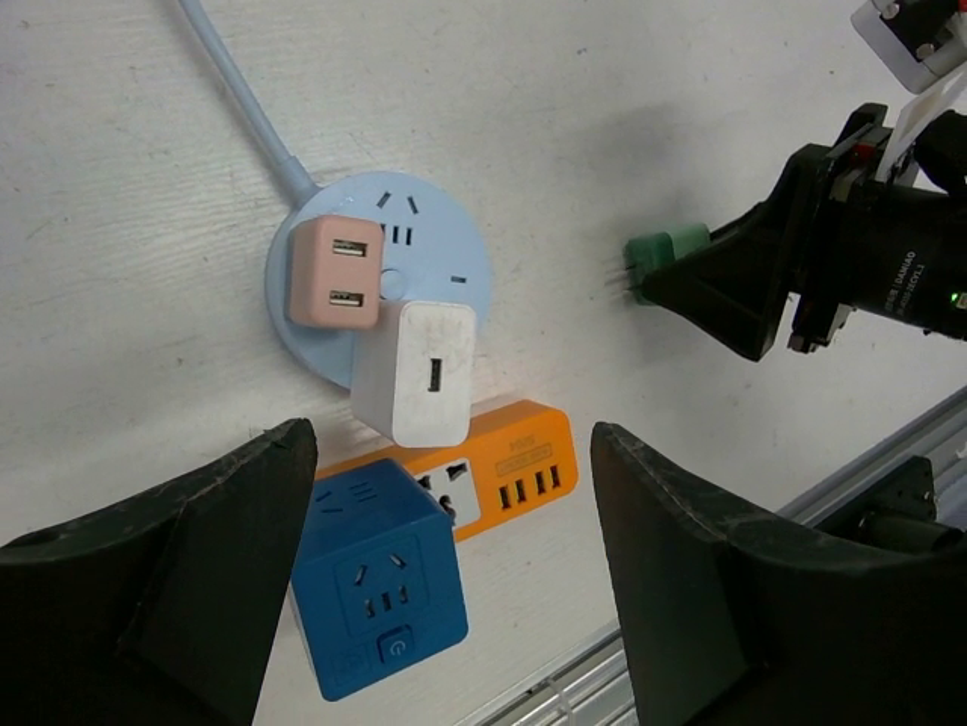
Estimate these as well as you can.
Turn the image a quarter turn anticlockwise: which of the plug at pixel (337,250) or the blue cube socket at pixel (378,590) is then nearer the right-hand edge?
the blue cube socket
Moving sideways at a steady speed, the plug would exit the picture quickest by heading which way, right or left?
left
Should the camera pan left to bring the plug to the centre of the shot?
yes
